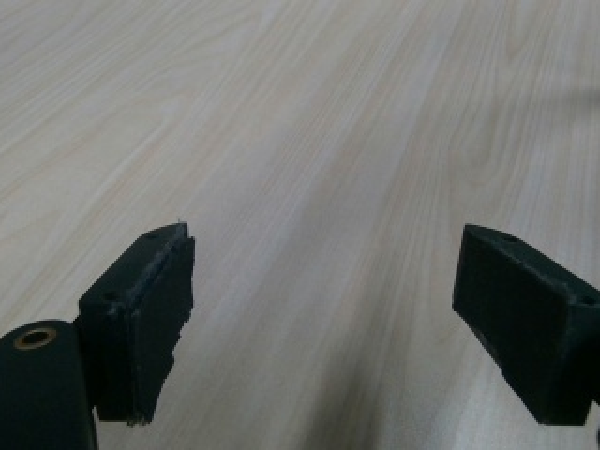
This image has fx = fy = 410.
**Question:** How far off is the surface at x=555, y=19 from whoever took this picture (meters)?
**Answer:** Approx. 0.285 metres.

**Question:** distance camera the surface at x=389, y=400
I need it in meters.
**Answer:** Approx. 0.136 metres.

**Question:** how far away is the surface at x=317, y=132 from the camera in this shot
I need it in meters.
**Answer:** Approx. 0.214 metres.

**Question:** In this image, is the surface at x=370, y=60 over 0.1 metres away from the camera? (yes/no)
**Answer:** Yes.

**Question:** Guess how far the surface at x=306, y=430 is from the lens. I need it in meters.
**Answer:** Approx. 0.130 metres.

**Question:** closer to camera: the surface at x=188, y=357 or the surface at x=10, y=402?
**Answer:** The surface at x=10, y=402.

**Question:** Find the distance between the surface at x=188, y=357 and the surface at x=10, y=402. I need it in meters.
**Answer:** Approx. 0.094 metres.

**Question:** Checking: how far is the surface at x=389, y=400 from the surface at x=306, y=430 (meters)?
**Answer:** Approx. 0.029 metres.

